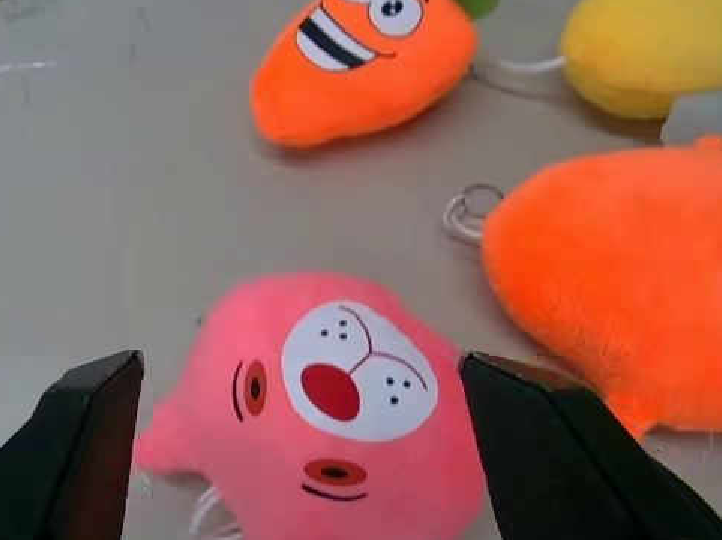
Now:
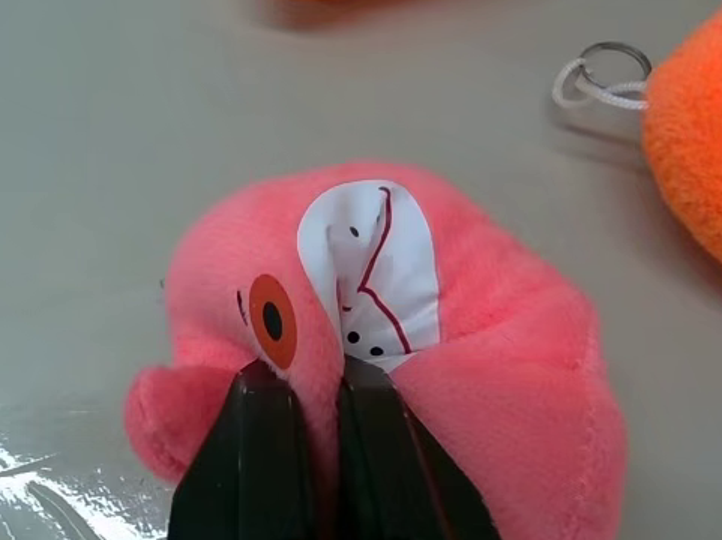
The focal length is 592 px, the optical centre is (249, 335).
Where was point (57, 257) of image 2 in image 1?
[135, 305]
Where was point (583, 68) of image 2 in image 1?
[464, 201]
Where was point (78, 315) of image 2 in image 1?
[148, 342]
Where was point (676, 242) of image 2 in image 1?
[507, 310]
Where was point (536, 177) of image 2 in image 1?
[429, 268]
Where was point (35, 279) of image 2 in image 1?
[121, 319]
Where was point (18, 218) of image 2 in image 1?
[110, 279]
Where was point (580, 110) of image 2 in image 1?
[459, 226]
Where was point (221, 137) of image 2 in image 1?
[239, 233]
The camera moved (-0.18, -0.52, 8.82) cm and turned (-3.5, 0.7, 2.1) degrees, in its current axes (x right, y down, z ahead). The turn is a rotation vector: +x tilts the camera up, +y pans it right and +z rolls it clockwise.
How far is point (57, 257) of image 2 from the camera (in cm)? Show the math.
Match in image 1: (135, 305)
Lens distortion: small
Without the rotation = (135, 305) rotated by (3.5, -0.7, -2.1) degrees = (125, 273)
Shift in x = 125 - 57 = 68 px
Pixels from centre = 125 - 249 = -124 px
Depth = (focal length · move right - pixels from centre · move ahead) / shift = (592 · (-0.18) - (-124) · 8.82) / 68 = (-106.56 - (-1093.68)) / 68 = 987.12 / 68 = 14.5 cm
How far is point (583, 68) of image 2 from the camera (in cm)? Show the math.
Match in image 1: (464, 201)
Lens distortion: too large to triangulate
Depth by eye ≈ 13.8 cm
